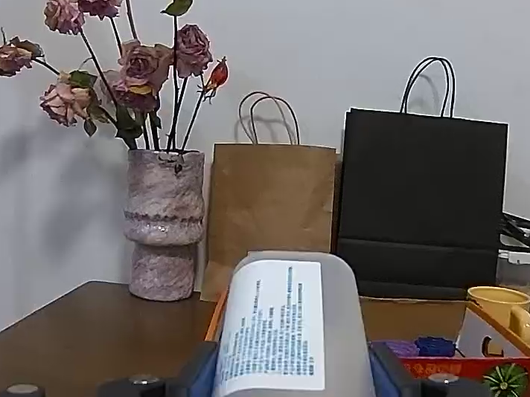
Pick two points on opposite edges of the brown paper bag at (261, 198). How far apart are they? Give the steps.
Actual size ≈ 20.7 cm
Edges: (209, 194), (333, 204)
Apparent size = √((333 - 209)² + (204 - 194)²) = 124 px
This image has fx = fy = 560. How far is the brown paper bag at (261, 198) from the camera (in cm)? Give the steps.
Depth = focal length · actual size / apparent size = 560 · 20.7 / 124 = 93.5 cm
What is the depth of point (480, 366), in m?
0.500
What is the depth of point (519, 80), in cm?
91.7
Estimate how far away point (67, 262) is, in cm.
99.9
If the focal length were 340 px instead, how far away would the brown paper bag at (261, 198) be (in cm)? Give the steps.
Depth = focal length · actual size / apparent size = 340 · 20.7 / 124 = 56.8 cm
